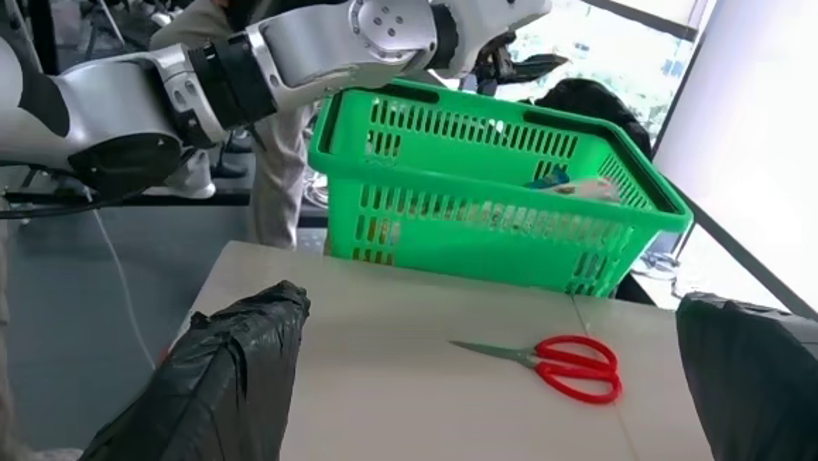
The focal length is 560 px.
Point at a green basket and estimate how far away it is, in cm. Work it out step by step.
Position in the image: (485, 224)
Opposite edges: (310, 159), (690, 219)
Size in the image = √((690 − 310)² + (219 − 159)²) = 385 px
Physical size ≈ 36.5 cm
Distance = focal length × physical size / size in the image = 560 × 36.5 / 385 = 53.1 cm
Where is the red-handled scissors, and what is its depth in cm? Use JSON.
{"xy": [554, 364], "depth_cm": 48.7}
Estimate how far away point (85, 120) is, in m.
0.307
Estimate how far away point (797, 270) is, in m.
0.864
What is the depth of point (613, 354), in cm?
50.8
